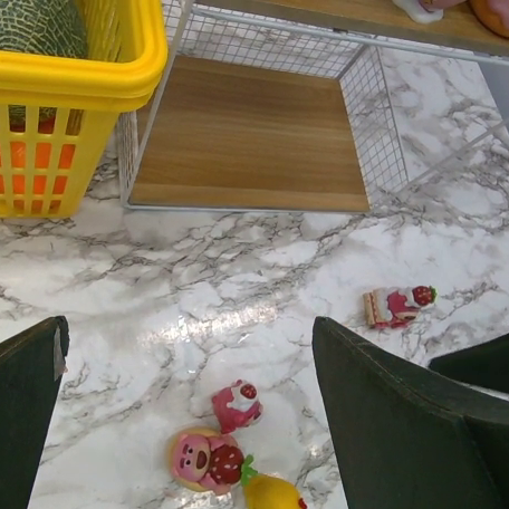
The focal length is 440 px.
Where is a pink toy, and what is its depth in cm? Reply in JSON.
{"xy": [238, 406], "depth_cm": 36.5}
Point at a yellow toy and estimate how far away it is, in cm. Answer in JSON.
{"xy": [272, 497], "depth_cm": 36.1}
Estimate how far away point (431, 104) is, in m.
0.644
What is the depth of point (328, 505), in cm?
42.2
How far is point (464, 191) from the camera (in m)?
0.611
